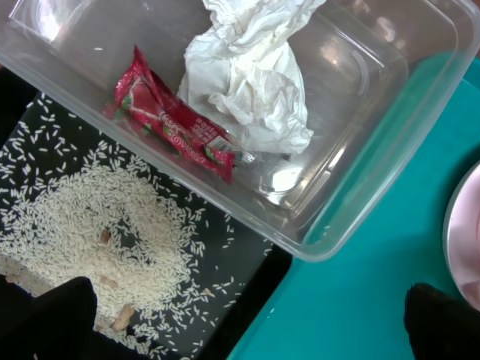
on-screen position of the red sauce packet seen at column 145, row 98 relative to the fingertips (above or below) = above
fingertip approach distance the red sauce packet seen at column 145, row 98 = 188 mm
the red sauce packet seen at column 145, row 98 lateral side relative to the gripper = left
